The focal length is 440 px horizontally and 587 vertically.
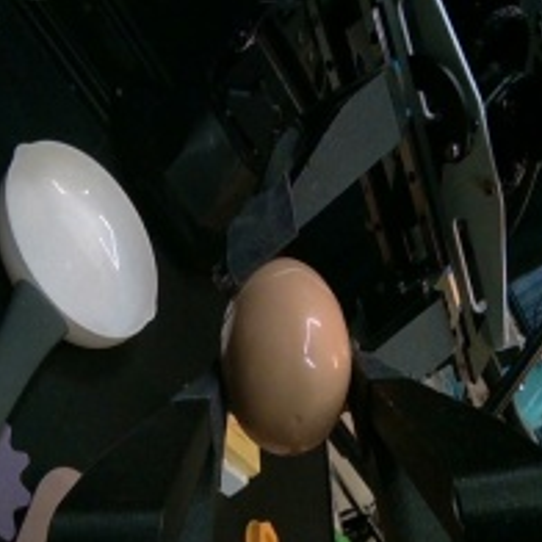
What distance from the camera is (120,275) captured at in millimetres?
324

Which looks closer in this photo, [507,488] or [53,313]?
[507,488]

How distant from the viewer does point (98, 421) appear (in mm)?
273

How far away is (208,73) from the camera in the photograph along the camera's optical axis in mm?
457

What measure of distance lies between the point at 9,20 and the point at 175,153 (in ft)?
0.51

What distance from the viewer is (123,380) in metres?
0.30

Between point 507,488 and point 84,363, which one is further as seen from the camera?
point 84,363

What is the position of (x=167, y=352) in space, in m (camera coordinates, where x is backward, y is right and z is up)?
(-0.359, -0.086, -0.051)

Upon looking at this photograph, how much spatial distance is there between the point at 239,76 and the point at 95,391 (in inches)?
10.91

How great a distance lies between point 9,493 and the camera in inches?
7.99

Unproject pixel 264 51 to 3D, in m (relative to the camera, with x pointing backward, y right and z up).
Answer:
(-0.446, -0.007, 0.165)

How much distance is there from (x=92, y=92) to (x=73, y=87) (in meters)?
0.02

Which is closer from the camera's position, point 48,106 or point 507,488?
point 507,488

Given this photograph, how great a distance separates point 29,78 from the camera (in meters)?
0.36

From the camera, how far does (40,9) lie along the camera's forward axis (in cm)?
39.9

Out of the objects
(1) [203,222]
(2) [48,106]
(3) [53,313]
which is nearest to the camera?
(3) [53,313]

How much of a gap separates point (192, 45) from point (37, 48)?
231 millimetres

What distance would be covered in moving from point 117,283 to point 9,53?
16.7 cm

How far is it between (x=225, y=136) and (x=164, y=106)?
80 millimetres

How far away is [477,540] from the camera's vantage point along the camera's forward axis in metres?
0.07

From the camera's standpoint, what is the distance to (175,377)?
0.35 m

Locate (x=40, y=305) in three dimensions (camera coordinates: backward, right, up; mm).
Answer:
(-241, -128, -15)

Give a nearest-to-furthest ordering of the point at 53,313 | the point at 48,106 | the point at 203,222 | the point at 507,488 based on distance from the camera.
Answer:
the point at 507,488
the point at 53,313
the point at 48,106
the point at 203,222
